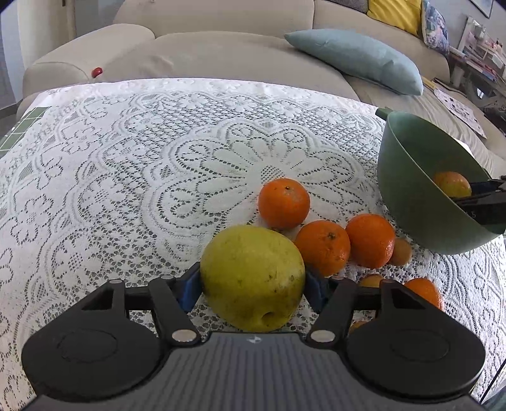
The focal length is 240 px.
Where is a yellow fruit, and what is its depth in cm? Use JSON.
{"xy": [252, 268], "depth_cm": 11.0}
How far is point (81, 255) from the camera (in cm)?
15.9
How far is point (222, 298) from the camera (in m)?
0.113
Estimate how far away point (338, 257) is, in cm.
16.0
